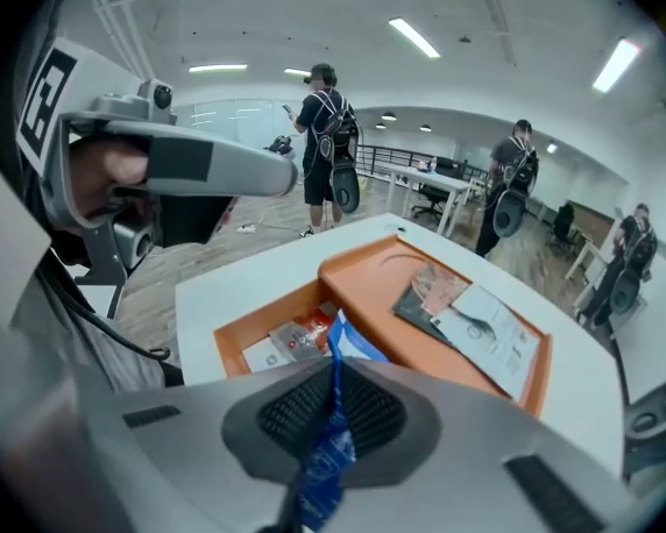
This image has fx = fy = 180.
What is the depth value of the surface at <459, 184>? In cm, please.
158.7 centimeters
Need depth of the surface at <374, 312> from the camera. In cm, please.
15.2 centimeters
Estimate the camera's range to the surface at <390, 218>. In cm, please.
51.4 centimeters
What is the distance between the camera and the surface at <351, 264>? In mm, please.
205 millimeters
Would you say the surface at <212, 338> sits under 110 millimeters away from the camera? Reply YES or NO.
NO
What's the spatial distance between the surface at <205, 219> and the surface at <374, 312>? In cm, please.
15.7 centimeters
